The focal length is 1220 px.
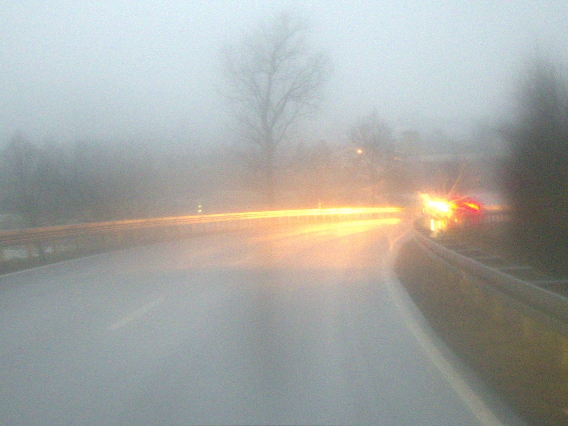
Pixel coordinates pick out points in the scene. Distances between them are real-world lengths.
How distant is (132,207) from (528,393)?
52867mm

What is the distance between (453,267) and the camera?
67.1 feet

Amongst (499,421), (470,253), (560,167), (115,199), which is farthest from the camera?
(115,199)

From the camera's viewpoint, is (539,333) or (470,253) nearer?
(539,333)

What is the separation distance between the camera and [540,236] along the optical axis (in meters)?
32.7

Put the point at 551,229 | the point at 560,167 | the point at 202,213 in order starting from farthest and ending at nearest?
the point at 202,213 → the point at 551,229 → the point at 560,167

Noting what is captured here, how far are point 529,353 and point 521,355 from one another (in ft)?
1.18

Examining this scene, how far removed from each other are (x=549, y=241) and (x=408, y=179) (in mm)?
12978

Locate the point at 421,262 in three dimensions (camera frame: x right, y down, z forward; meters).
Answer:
(2.31, 0.83, 20.44)

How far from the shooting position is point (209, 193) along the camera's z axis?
44219 mm

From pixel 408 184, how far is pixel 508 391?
1117 centimetres

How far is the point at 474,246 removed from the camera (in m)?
18.6

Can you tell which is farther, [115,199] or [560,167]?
[115,199]

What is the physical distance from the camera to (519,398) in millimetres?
9719

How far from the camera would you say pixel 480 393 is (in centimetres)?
922

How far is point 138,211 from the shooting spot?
6190 centimetres

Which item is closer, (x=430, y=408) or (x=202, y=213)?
(x=430, y=408)

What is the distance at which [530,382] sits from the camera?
34.1 ft

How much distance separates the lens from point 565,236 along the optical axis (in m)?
32.4

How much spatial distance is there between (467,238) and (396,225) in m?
1.21

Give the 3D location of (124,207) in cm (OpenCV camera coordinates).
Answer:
(-807, -26, 6138)

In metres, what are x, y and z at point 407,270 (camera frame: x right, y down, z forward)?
(2.07, 0.96, 20.42)

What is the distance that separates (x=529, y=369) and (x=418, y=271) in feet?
45.0
